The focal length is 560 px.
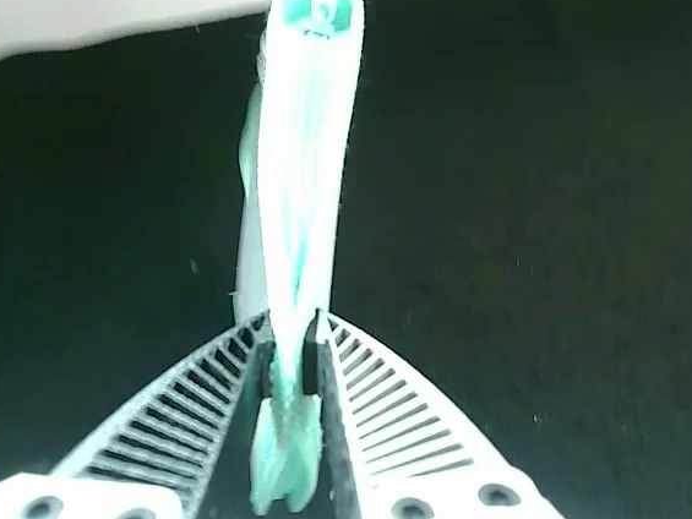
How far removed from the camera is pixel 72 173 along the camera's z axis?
1.116 ft

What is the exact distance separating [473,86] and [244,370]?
12.83 inches

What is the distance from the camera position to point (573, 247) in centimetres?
35.7

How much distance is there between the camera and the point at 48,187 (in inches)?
13.23

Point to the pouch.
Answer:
(305,174)

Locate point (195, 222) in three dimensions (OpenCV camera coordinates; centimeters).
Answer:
(-9.2, -2.3, 33.6)

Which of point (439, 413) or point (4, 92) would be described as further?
point (4, 92)

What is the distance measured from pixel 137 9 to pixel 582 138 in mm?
319

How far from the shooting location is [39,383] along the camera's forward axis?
0.30 m

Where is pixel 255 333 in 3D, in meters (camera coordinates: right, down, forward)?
(-0.021, 0.017, 0.130)

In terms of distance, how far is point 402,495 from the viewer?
0.08 metres

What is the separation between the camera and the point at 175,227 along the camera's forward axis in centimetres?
33.5

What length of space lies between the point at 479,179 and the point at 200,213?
0.18m

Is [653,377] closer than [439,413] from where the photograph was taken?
No

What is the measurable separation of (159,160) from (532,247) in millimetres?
241

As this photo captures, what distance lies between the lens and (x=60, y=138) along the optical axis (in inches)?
13.66

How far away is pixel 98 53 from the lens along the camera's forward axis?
368 millimetres
